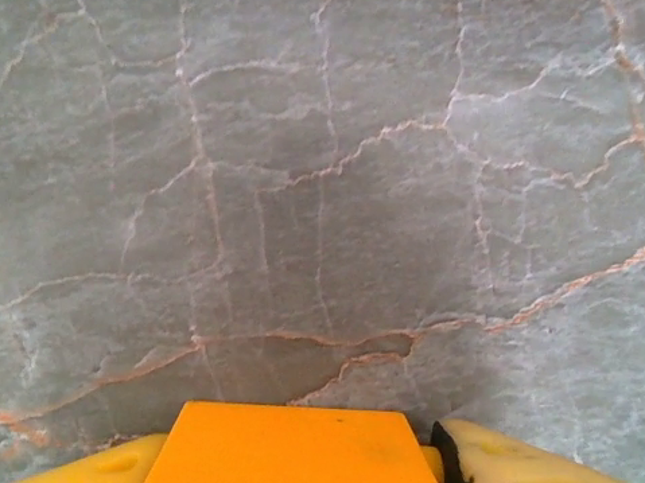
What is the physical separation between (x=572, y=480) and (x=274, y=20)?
81mm

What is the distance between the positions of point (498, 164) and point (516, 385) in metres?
0.04

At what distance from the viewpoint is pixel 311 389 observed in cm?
9.2

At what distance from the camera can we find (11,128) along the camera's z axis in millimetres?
85

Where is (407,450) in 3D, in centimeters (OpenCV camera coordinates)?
(1.3, 3.1, 7.8)

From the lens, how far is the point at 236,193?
88mm

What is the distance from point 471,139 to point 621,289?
0.04 meters

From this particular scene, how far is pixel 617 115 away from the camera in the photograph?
9.1 centimetres

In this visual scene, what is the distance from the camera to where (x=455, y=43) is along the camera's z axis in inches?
3.50

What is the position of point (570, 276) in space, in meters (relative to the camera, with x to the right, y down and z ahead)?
(0.043, 0.006, 0.093)

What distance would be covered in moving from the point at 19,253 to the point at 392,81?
69mm

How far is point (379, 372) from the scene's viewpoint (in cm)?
9.2

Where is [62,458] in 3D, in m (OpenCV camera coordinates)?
(-0.046, 0.038, 0.090)

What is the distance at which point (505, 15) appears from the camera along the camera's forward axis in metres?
0.09

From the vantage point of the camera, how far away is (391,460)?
7.5 cm

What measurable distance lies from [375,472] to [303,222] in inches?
1.60

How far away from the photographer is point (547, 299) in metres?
0.09
